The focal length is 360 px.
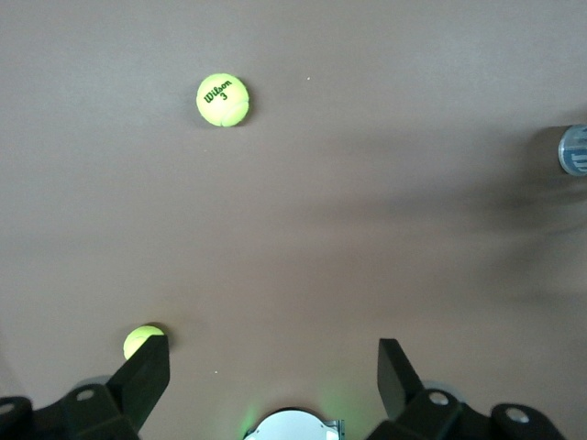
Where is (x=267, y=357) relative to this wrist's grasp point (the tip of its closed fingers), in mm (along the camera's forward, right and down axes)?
(484, -43, 181)

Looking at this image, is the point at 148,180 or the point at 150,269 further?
the point at 150,269

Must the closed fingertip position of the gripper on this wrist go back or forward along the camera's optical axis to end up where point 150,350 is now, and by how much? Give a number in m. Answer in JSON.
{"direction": "back", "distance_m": 0.026}

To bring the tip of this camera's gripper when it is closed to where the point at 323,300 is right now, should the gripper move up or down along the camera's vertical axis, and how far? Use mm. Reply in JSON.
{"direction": "down", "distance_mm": 70}

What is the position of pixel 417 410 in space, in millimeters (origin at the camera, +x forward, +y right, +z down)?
(103, 35, 54)

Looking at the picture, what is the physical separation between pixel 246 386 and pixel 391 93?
1.863 feet

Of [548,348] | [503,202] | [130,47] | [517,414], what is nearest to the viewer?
[517,414]

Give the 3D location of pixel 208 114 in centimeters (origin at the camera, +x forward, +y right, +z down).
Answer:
(46.6, -11.5, -14.4)

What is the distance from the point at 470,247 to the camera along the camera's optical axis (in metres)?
0.60

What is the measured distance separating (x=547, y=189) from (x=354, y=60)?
378mm

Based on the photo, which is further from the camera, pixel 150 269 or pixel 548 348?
pixel 548 348

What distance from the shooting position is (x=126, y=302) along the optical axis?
60.0 centimetres

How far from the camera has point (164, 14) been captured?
47.2 cm

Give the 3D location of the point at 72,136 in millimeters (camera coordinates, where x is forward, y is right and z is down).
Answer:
(514, -326, -128)

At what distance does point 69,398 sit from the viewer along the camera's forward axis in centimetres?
10.4

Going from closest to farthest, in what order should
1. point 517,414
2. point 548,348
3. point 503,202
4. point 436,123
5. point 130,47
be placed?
point 517,414
point 130,47
point 436,123
point 503,202
point 548,348

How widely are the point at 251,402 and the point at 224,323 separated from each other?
7.22 inches

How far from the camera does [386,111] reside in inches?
20.65

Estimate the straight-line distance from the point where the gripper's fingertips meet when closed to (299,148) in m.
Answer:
0.41

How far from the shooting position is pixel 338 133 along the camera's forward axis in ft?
1.74

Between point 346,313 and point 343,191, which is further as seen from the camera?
point 346,313

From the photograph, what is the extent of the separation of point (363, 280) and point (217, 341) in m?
0.28

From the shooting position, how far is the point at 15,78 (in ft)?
1.60

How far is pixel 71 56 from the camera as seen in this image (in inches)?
18.99

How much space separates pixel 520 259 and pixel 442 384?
0.28 meters

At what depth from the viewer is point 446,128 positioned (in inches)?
21.13

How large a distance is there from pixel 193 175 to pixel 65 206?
0.20 metres
